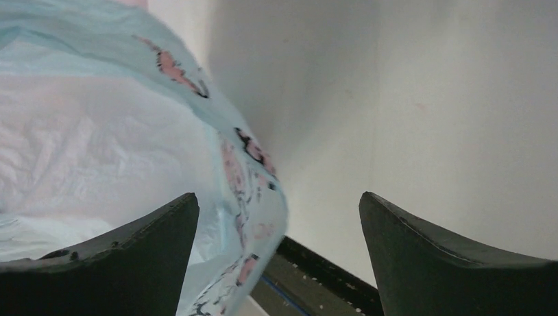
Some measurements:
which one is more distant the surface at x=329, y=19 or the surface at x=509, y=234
the surface at x=329, y=19

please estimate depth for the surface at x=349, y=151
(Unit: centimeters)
approximately 28.3 centimeters

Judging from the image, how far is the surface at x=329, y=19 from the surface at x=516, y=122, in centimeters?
approximately 17.7 centimeters

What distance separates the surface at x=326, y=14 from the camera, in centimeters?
approximately 27.9 centimeters

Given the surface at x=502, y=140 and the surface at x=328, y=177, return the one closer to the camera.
the surface at x=502, y=140

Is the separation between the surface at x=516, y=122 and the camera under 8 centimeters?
no

